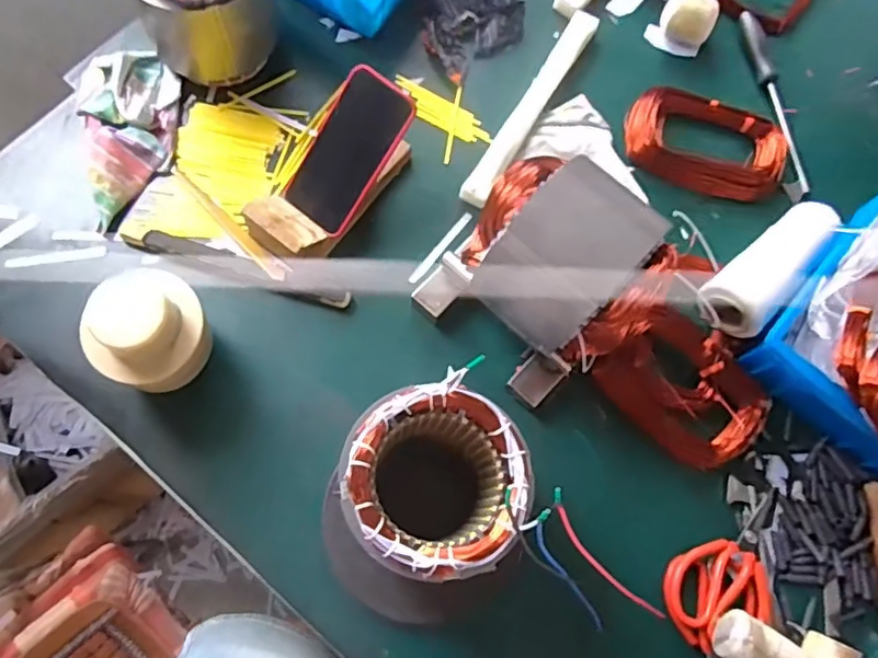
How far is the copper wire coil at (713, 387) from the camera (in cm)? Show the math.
Edge pixels: (625, 338), (723, 466)
Physical span ≈ 17.1 cm
Apparent span = √((723 − 625)² + (466 − 338)²) = 161 px
Focal length ≈ 610 px
Distance from the camera = focal length × physical span ÷ apparent span = 610 × 17.1 ÷ 161 = 64.8 cm
